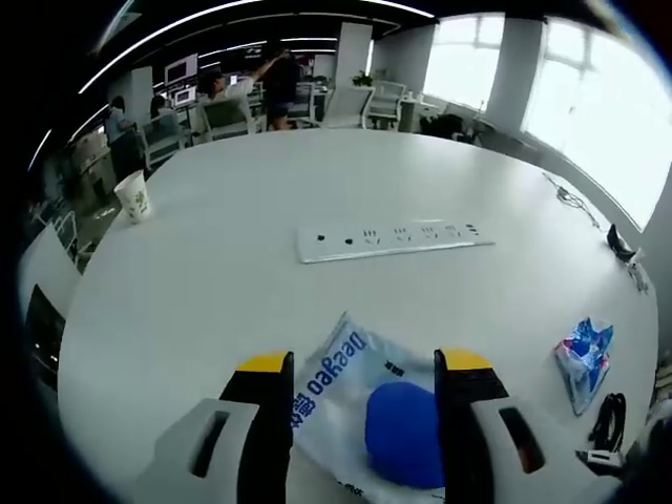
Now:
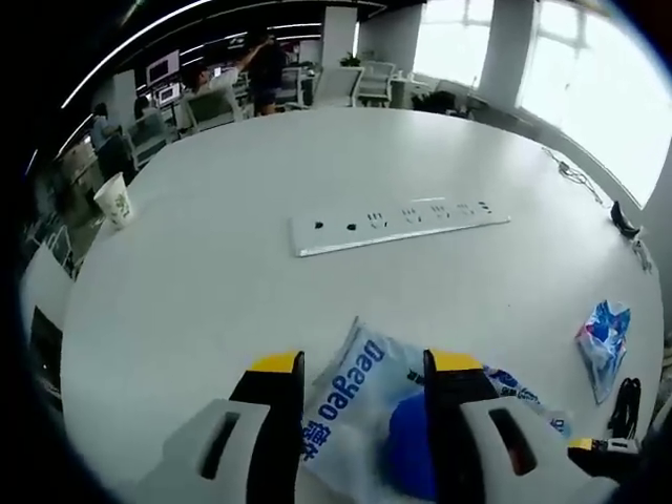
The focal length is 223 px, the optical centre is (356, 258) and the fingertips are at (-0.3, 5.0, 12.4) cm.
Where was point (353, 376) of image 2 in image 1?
[338, 358]
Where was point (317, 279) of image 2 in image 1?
[317, 283]
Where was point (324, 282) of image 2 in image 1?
[323, 285]
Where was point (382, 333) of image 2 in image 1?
[366, 328]
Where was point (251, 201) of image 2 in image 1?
[262, 211]
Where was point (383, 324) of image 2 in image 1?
[369, 323]
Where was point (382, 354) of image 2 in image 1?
[364, 344]
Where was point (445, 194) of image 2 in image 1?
[445, 216]
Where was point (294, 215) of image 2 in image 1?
[299, 226]
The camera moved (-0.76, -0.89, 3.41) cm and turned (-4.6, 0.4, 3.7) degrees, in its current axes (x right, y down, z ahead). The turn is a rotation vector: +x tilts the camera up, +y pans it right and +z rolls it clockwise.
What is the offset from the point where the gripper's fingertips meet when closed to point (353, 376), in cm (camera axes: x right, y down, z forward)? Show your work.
In image 1: (338, 358)
Lens distortion: small
With the camera's turn undone = (338, 358) rotated by (4.6, -0.4, -3.7) degrees = (343, 338)
Disparity in y = 338 - 376 = -38 px
Pixels from centre = 338 - 258 = 80 px
Depth = (focal length · move down - pixels from centre · move ahead) / disparity = (223 · (-0.89) - 80 · 3.41) / (-38) = (-198.47 - 272.8) / (-38) = -471.27 / (-38) = 12.4 cm
Right of the camera ≈ -0.2 cm
Down from the camera ≈ 7.3 cm
Offset = (right, down, depth) - fingertips = (-0.2, 7.3, 12.4) - (-0.3, 5.0, 12.4) = (0.1, 2.3, 0.0) cm
Between the fingers? no
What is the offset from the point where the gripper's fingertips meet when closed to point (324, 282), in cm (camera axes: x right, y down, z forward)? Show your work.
In image 1: (323, 285)
Lens distortion: small
With the camera's turn undone = (323, 285) rotated by (4.6, -0.4, -3.7) degrees = (323, 269)
Disparity in y = 269 - 282 = -13 px
Pixels from centre = 269 - 258 = 11 px
Depth = (focal length · move down - pixels from centre · move ahead) / disparity = (223 · (-0.89) - 11 · 3.41) / (-13) = (-198.47 - 37.51) / (-13) = -235.98 / (-13) = 18.2 cm
Right of the camera = (x - centre x) · depth / focal length = (324 - 356) · 18.2 / 223 = -2.6 cm
Down from the camera = (y - centre y) · depth / focal length = (282 - 258) · 18.2 / 223 = 2.0 cm
Offset = (right, down, depth) - fingertips = (-2.6, 2.0, 18.2) - (-0.3, 5.0, 12.4) = (-2.3, -3.0, 5.8) cm
Between the fingers? no
